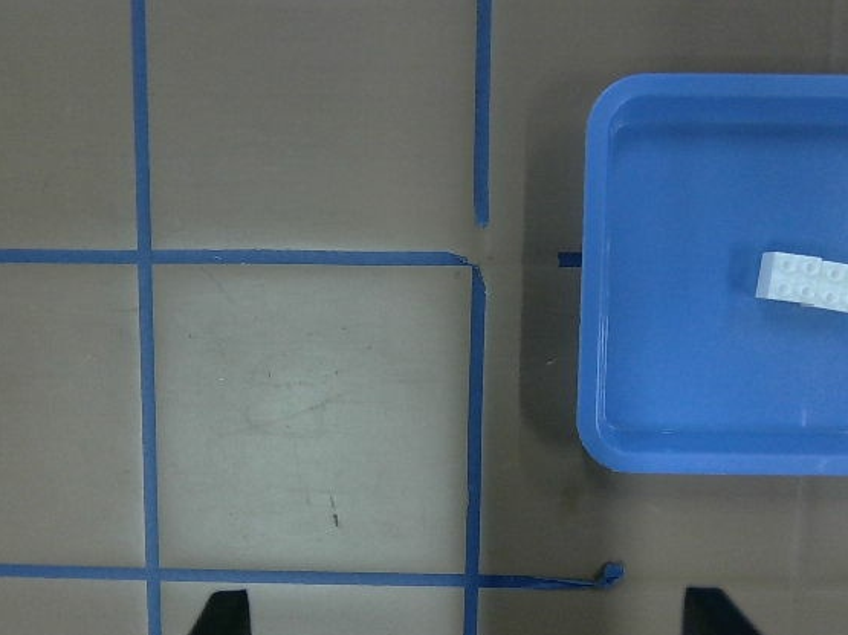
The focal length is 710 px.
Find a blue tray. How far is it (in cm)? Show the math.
Position in the image: (718, 171)
Endpoints: (738, 75), (738, 472)
Apparent span = 472 − 75 = 397 px
Actual span ≈ 26.3 cm
Depth = focal length × actual span ÷ apparent span = 710 × 26.3 ÷ 397 = 47.0 cm
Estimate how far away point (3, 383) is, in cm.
52.5
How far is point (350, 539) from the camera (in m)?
0.53
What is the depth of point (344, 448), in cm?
52.4
